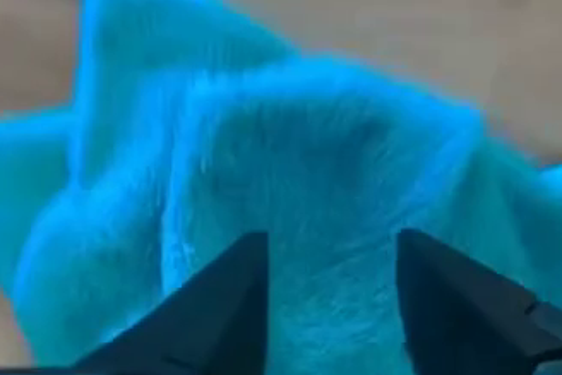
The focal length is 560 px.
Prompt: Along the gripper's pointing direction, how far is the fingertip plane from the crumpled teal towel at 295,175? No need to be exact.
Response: Estimated 1 inch.

